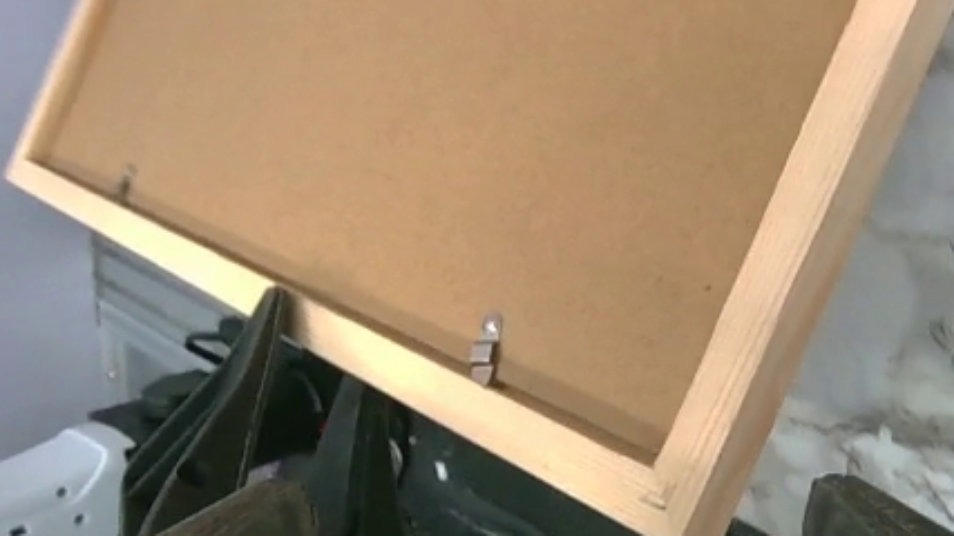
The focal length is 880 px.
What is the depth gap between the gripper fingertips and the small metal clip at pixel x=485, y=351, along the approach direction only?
8.9 cm in the pointing direction.

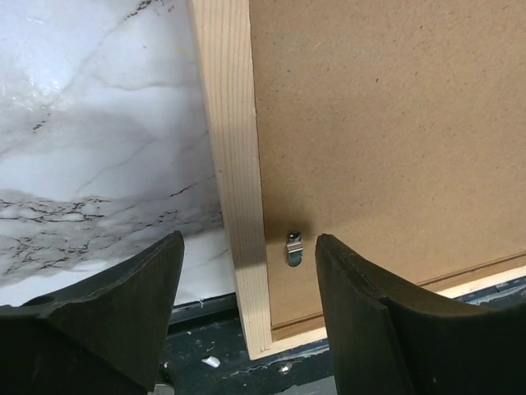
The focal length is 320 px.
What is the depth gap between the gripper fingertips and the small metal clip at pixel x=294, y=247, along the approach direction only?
0.8 cm in the pointing direction.

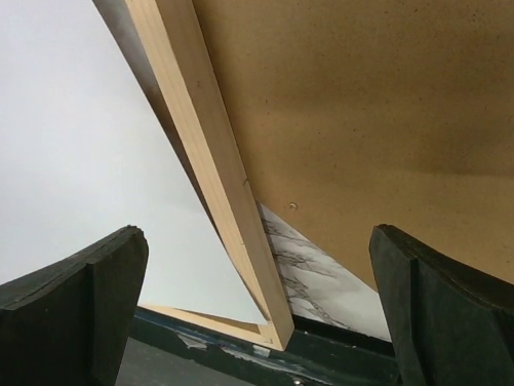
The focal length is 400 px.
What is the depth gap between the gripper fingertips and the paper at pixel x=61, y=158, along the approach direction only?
10.5 cm in the pointing direction.

